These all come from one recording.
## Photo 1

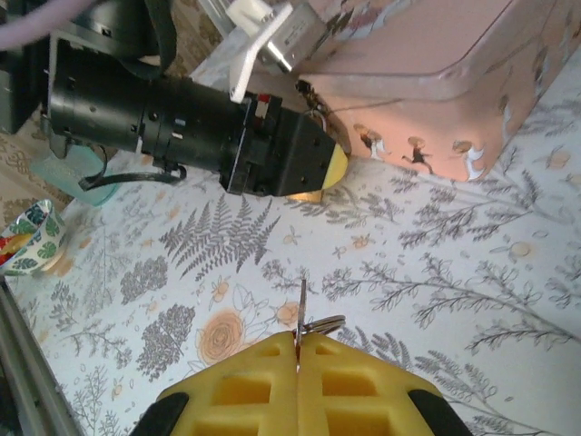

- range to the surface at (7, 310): 0.464 meters
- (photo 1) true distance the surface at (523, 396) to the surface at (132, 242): 0.392 meters
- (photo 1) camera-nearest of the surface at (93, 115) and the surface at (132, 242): the surface at (93, 115)
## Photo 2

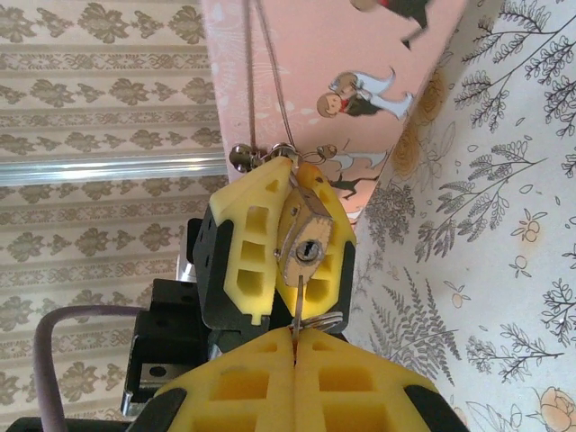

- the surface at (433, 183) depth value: 0.205 meters
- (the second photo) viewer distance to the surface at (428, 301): 0.218 meters
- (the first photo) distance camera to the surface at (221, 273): 0.304 meters
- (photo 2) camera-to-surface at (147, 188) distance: 0.847 meters
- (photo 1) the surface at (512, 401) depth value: 0.155 meters
